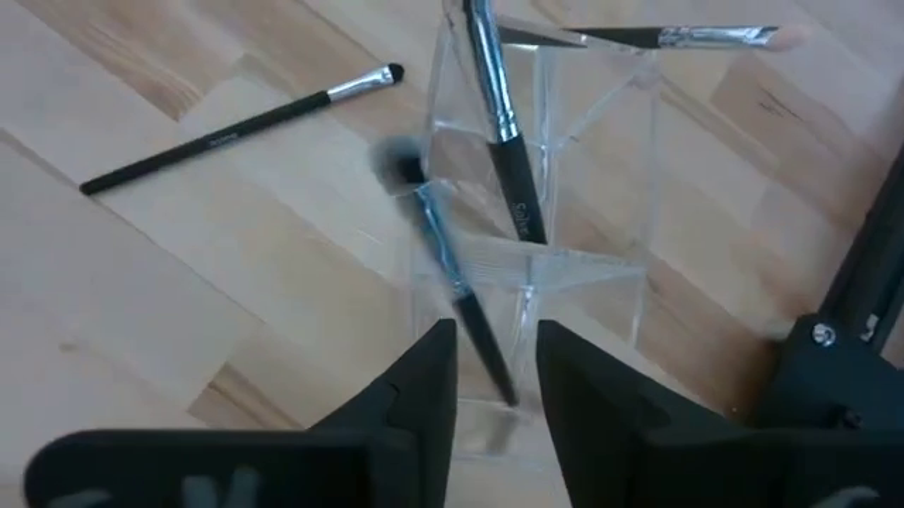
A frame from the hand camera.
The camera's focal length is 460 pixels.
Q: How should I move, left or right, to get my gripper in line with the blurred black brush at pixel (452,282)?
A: left
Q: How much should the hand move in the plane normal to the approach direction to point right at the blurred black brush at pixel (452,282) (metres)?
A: 0.011 metres left, then 0.026 metres down
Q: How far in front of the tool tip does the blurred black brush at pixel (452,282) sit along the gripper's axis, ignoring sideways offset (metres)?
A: approx. 0.088 metres
